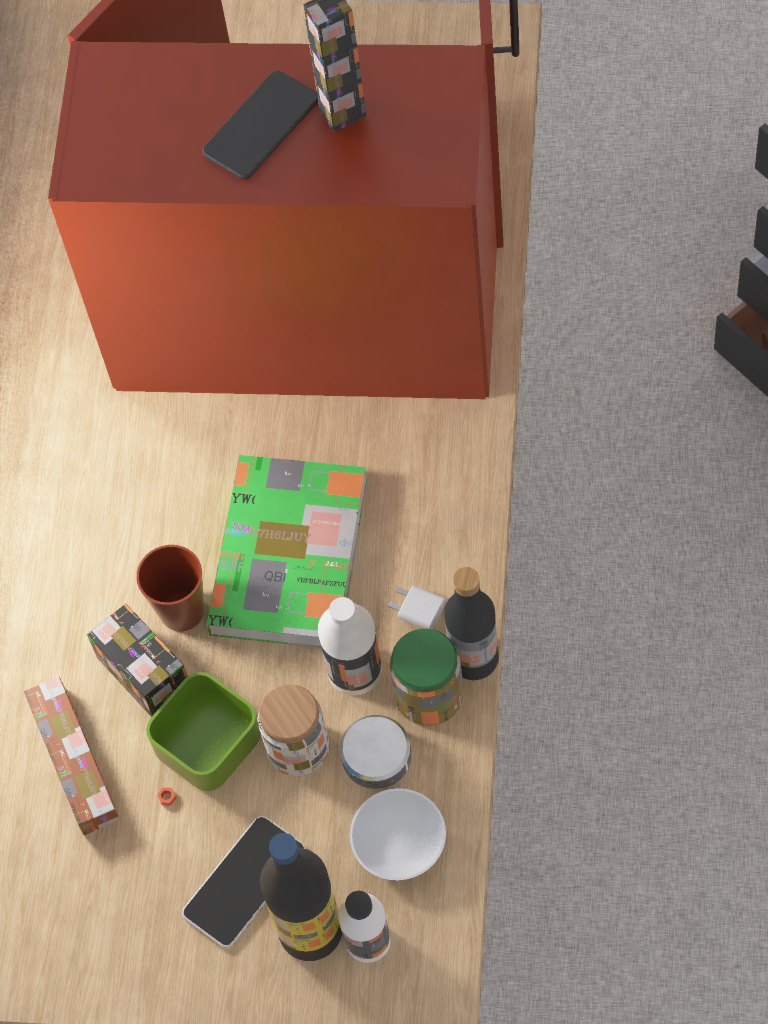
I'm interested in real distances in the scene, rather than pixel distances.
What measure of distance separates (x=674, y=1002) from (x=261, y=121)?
1.513m

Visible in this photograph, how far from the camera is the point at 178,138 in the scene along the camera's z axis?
2914 millimetres

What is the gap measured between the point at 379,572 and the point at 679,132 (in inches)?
59.49

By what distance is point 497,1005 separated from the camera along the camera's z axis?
369.0 cm

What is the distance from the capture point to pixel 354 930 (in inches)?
111.21

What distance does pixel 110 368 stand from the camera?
10.608 ft

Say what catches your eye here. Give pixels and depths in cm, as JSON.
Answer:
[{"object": "jar", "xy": [293, 730], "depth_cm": 292.7}, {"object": "bin", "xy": [203, 731], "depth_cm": 306.0}]

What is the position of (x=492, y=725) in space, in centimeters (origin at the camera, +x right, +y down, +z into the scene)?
(13.2, 25.9, 304.0)

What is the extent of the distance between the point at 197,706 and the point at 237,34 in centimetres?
102.1

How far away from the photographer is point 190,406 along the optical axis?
3.269 metres

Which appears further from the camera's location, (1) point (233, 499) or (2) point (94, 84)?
(1) point (233, 499)

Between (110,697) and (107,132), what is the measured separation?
0.693 metres

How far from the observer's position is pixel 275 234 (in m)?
2.920

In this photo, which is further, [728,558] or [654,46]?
[654,46]

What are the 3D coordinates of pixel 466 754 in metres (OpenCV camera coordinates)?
(0.100, 0.293, 3.025)

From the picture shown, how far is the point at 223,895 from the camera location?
2959mm

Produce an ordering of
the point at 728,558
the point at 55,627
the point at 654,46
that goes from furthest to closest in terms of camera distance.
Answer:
the point at 654,46 > the point at 728,558 > the point at 55,627

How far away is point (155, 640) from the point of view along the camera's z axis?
3041 millimetres
